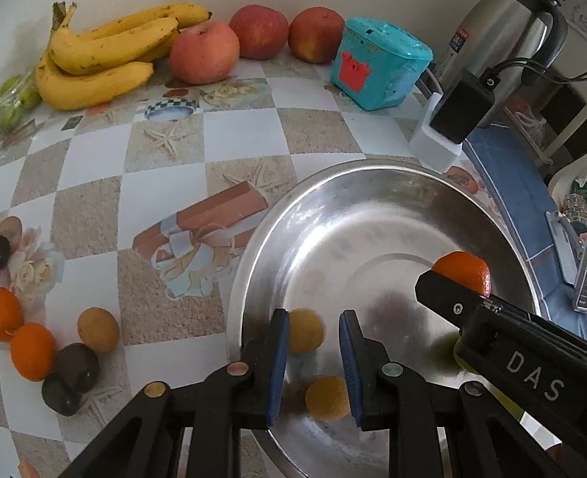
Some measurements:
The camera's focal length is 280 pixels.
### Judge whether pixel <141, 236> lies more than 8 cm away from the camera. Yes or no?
Yes.

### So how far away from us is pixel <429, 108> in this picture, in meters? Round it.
0.25 m.

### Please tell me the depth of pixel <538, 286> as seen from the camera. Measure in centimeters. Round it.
21 cm.

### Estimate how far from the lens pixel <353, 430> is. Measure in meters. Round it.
0.13 m.

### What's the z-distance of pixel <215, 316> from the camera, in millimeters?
151 mm.

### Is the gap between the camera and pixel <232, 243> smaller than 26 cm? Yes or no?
Yes.

